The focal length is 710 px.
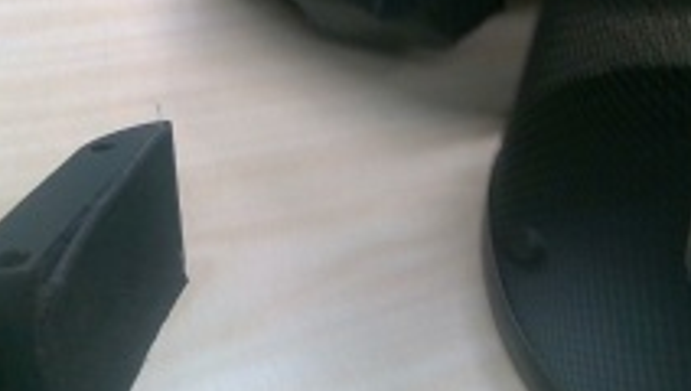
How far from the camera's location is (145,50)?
293 millimetres

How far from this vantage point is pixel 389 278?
243 mm

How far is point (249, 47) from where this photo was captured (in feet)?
0.991

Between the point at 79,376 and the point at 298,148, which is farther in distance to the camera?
the point at 298,148

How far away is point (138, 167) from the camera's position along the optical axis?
0.085 m

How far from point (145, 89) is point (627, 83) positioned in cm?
18.5

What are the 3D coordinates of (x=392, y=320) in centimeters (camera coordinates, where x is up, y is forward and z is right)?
(-4.0, 23.4, 1.5)

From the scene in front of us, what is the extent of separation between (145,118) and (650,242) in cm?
18.4

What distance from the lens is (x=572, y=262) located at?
200 mm

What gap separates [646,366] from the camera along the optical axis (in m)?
0.188

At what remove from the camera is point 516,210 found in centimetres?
21.9

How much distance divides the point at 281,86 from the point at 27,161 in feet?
0.326

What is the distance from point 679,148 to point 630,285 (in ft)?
0.134

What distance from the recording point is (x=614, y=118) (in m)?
0.178

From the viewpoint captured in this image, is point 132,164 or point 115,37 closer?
point 132,164

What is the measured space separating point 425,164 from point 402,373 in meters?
0.084

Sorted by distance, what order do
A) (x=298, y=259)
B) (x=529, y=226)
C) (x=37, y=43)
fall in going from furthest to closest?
(x=37, y=43)
(x=298, y=259)
(x=529, y=226)

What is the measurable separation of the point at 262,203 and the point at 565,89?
0.115 m

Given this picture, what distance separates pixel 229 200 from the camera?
0.254 metres

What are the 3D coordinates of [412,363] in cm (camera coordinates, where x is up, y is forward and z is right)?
(-5.2, 22.6, 2.1)

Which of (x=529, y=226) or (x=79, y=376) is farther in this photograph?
(x=529, y=226)

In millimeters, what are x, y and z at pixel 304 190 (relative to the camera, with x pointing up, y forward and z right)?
(2, 260, -15)

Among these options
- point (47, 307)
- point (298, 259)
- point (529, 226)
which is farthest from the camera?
point (298, 259)
